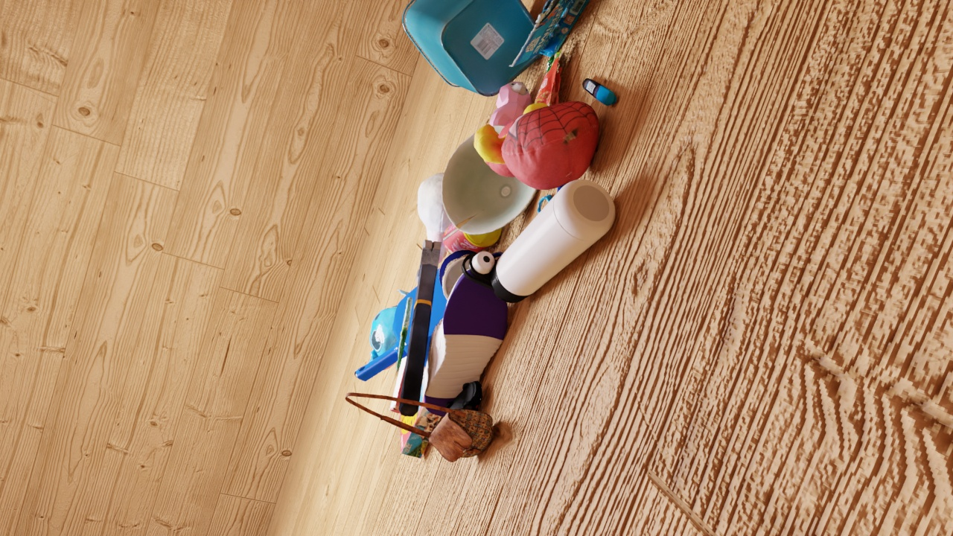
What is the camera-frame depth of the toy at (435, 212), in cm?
134.8
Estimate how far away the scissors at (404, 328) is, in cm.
107.2
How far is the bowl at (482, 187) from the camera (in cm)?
106.5
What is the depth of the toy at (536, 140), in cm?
87.9
